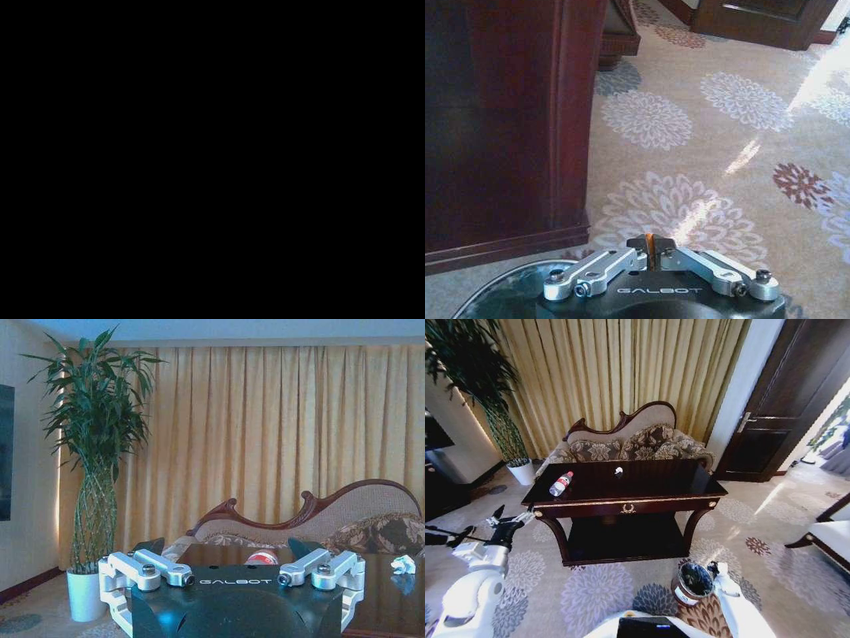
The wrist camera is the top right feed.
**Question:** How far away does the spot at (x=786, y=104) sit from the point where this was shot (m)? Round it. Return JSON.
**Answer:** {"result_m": 1.43}

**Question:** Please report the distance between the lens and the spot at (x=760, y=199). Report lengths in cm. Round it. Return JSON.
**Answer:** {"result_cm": 92}

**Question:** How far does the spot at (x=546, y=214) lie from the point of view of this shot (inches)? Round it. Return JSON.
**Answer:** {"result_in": 24}

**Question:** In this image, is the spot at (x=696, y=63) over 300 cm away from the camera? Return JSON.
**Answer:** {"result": false}

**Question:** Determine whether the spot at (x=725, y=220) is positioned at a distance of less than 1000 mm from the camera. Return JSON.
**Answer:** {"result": true}

